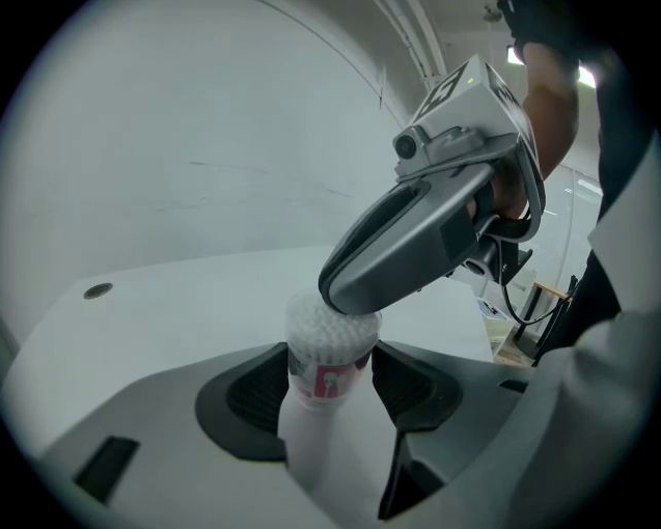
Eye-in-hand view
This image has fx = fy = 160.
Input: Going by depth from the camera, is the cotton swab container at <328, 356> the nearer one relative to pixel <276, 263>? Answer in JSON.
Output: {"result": true}
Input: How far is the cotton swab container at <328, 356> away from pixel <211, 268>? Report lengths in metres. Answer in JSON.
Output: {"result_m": 0.377}
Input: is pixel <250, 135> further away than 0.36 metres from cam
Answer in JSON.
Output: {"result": true}
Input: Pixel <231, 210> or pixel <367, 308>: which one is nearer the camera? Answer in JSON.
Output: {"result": "pixel <367, 308>"}
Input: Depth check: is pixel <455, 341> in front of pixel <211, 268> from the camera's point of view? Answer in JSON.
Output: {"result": true}
